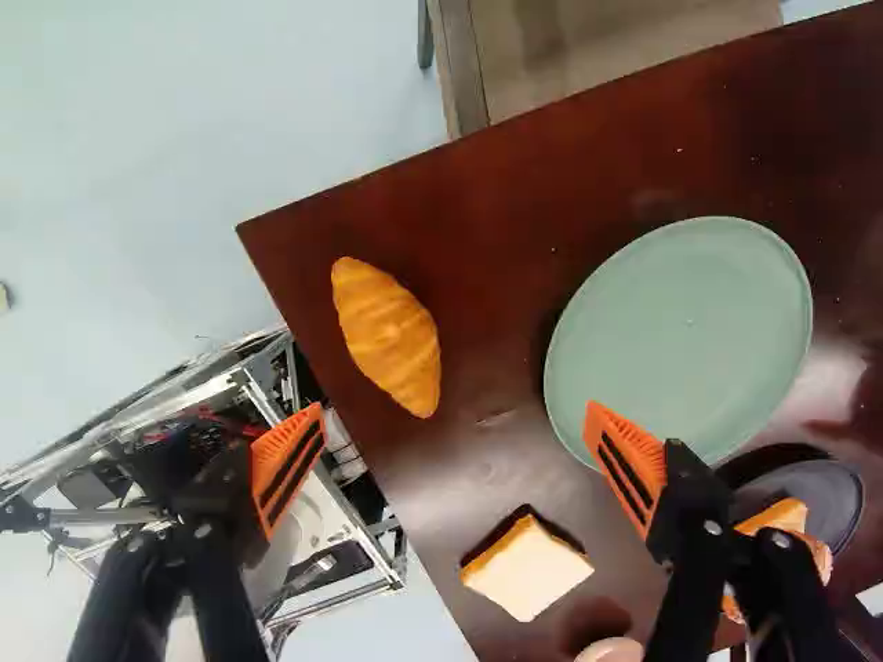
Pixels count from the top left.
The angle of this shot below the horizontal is 73 degrees.
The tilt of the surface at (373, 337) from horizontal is 11 degrees.
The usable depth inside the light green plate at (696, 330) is 12 mm.
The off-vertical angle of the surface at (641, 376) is 88 degrees.
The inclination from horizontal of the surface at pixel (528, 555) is 2 degrees.
